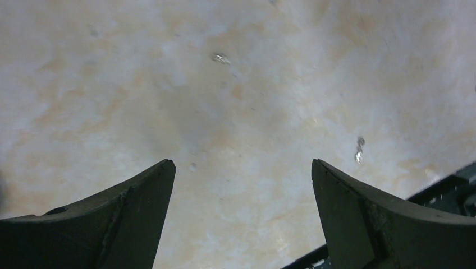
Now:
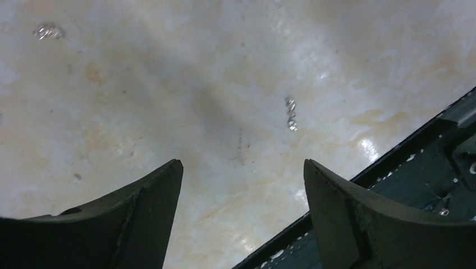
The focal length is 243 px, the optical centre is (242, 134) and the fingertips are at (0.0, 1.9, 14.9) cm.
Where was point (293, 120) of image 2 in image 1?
[359, 154]
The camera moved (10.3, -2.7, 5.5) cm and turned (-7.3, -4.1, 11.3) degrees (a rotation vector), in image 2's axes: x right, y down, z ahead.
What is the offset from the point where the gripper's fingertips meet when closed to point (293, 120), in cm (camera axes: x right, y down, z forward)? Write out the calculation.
In image 1: (359, 154)
Lens distortion: small
With the camera's turn undone = (359, 154) rotated by (7.3, 4.1, -11.3) degrees = (380, 97)
Parallax in x = 380 - 293 = 87 px
Pixels from centre = 380 - 242 = 138 px
Depth = (focal length · move right - pixels from centre · move ahead) / parallax = (243 · 10.3 - 138 · 5.5) / 87 = (2502.9 - 759) / 87 = 1743.9 / 87 = 20.0 cm
Right of the camera = (x - centre x) · depth / focal length = (293 - 242) · 20.0 / 243 = 4.2 cm
Down from the camera = (y - centre y) · depth / focal length = (120 - 134) · 20.0 / 243 = -1.2 cm
From the fingertips = (right, down, depth) - fingertips = (4.2, -1.2, 20.0) - (0.0, 1.9, 14.9) = (4.2, -3.1, 5.1) cm
Between the fingers? no
